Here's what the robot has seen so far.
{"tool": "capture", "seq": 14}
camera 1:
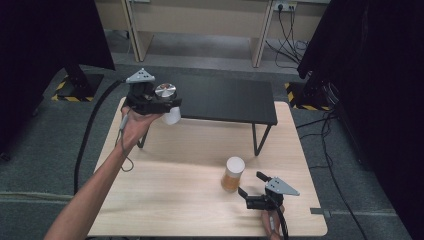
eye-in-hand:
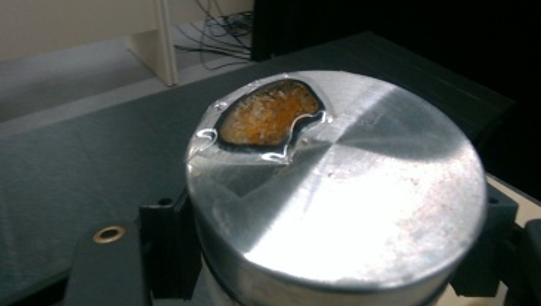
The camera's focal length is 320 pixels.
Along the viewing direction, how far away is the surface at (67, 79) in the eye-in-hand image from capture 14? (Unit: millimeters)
About 1742 mm from the camera.

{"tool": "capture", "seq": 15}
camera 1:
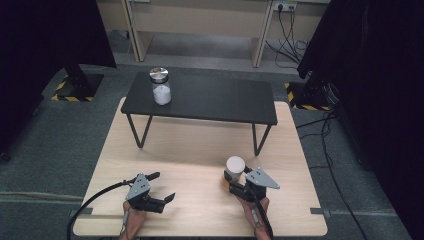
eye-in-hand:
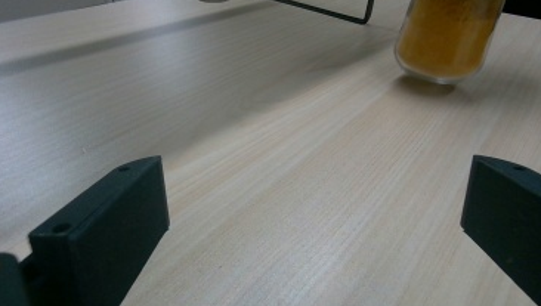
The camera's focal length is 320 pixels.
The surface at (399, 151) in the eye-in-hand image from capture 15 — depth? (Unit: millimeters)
Roughly 227 mm.

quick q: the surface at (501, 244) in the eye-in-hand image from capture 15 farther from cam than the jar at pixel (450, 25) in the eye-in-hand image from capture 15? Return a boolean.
False

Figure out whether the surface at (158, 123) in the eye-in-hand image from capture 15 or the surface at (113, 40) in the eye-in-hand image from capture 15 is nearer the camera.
I'd say the surface at (158, 123) in the eye-in-hand image from capture 15.

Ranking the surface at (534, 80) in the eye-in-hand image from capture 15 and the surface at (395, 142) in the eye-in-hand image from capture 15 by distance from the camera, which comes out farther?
Probably the surface at (534, 80) in the eye-in-hand image from capture 15.

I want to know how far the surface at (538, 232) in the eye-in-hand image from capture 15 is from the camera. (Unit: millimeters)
Around 70 mm.

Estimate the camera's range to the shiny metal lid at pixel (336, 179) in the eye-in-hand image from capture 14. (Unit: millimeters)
About 67 mm from the camera.

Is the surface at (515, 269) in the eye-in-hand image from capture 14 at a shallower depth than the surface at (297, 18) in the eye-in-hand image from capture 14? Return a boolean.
True

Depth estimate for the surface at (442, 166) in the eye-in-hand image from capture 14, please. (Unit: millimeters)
It's about 69 mm away.

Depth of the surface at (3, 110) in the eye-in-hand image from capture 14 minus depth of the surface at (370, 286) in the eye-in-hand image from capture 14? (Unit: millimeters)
That's about 1466 mm.

